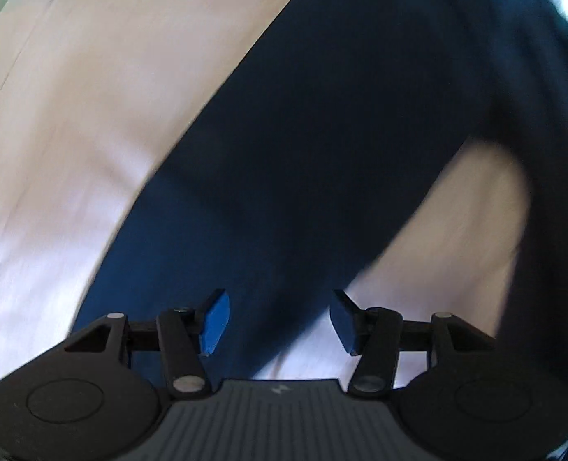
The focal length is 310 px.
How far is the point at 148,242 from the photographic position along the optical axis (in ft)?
0.772

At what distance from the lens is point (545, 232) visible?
0.175 m

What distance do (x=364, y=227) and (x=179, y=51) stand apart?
24.6 centimetres

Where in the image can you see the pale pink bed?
(59, 145)

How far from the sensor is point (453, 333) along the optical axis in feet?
0.274

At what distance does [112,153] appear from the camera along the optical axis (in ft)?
0.832

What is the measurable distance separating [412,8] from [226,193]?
0.236m

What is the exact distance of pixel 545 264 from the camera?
0.568ft

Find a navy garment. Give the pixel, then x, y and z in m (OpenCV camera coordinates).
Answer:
(327, 145), at (0.031, -0.062, 0.216)

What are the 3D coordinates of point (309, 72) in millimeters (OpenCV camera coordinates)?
(21, -128, 225)

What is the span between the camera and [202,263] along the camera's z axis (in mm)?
225

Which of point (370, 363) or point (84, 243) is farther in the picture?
point (84, 243)

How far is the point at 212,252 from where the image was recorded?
0.737 feet

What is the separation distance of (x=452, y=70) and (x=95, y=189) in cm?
33.5

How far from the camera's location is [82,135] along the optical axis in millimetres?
263

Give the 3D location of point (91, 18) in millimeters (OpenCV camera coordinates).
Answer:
(-276, -302, 292)

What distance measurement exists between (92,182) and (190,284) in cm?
14.6

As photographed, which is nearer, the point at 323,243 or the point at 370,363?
the point at 370,363
